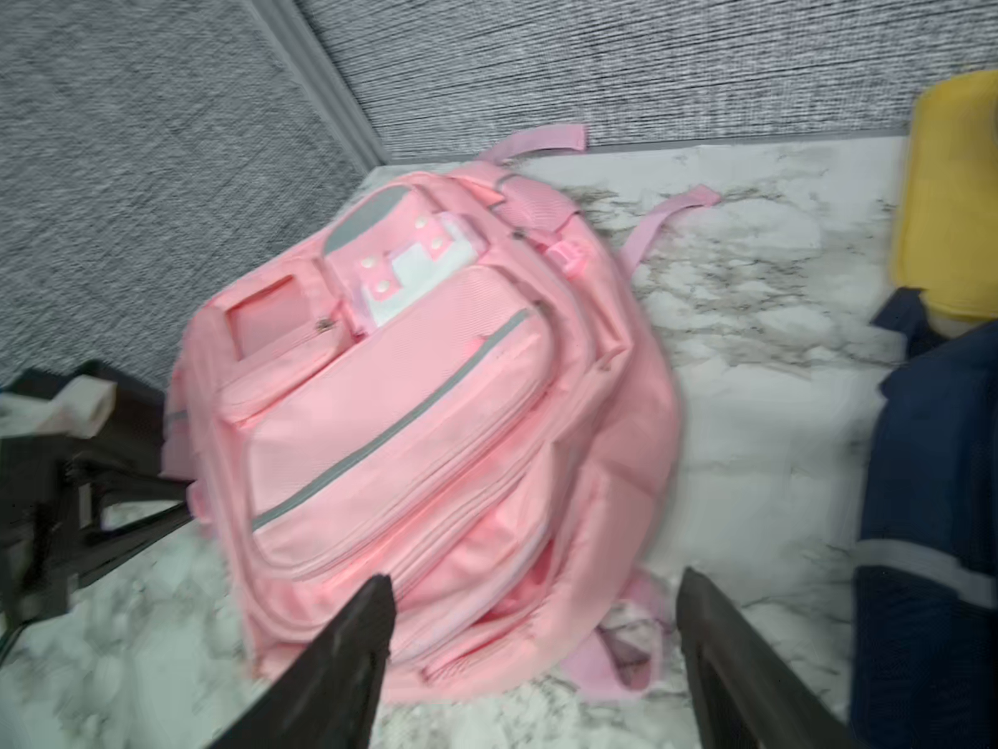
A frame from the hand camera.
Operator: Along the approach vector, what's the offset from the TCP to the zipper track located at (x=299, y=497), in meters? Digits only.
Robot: 0.121
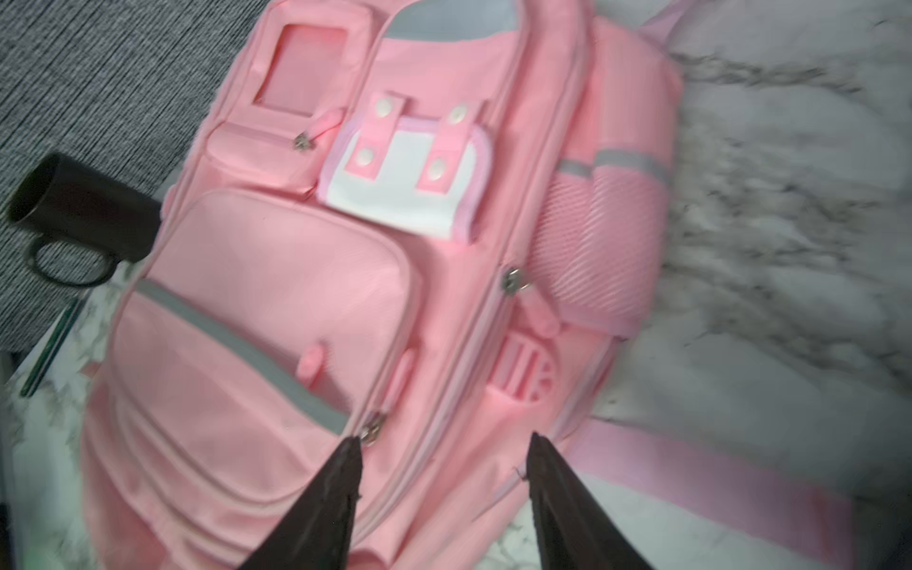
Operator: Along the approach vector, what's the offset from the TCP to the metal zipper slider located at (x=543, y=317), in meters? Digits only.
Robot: 0.074
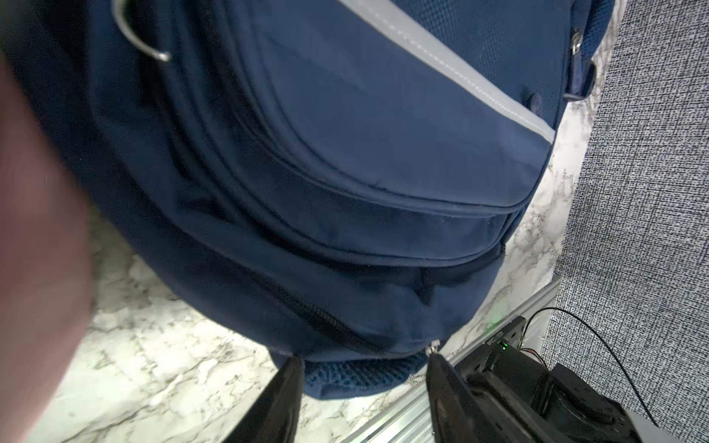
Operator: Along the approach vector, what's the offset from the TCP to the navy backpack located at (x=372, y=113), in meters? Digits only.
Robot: 0.016
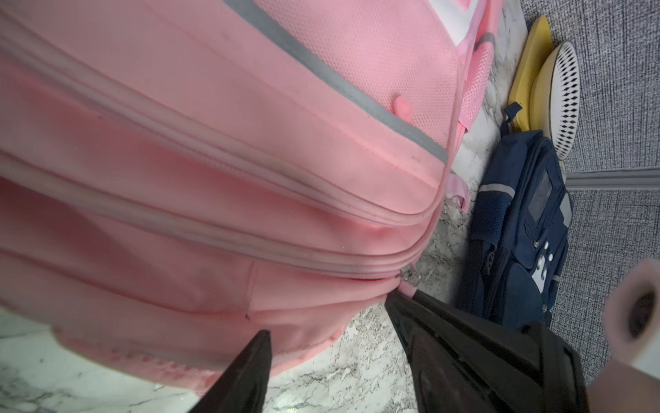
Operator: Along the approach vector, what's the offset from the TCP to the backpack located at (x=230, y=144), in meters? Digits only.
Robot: 0.030
